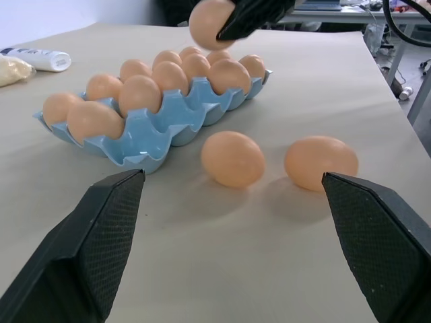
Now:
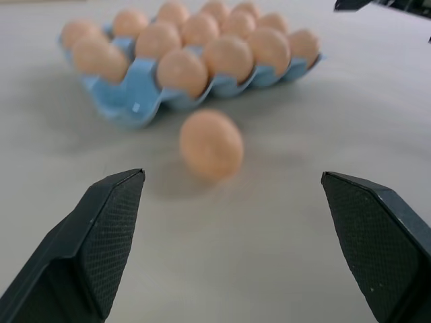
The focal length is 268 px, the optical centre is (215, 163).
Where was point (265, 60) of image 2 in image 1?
[232, 84]
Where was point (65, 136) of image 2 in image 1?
hidden
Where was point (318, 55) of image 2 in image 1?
[265, 72]
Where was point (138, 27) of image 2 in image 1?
[115, 86]
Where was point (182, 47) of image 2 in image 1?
[161, 93]
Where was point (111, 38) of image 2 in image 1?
[91, 101]
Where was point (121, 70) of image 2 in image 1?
[117, 125]
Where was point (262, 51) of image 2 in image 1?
[228, 78]
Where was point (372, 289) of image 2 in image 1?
on the gripper
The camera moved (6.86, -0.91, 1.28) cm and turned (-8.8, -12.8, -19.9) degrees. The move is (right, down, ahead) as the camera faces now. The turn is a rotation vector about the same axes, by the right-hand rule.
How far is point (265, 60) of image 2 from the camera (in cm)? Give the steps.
Same point in image 1: (232, 84)
Lens distortion: small
Without the rotation = (232, 84) rotated by (8.8, 12.8, 19.9) degrees = (333, 55)
Parallax in x = 333 - 265 = 68 px
Pixels from centre = 333 - 215 = 118 px
Depth = (focal length · move right - pixels from centre · move ahead) / parallax = (268 · 6.86 - 118 · 1.28) / 68 = (1838.48 - 151.04) / 68 = 1687.44 / 68 = 24.8 cm
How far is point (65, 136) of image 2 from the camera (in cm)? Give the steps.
Same point in image 1: hidden, so can't triangulate
Depth by eye ≈ 20.1 cm
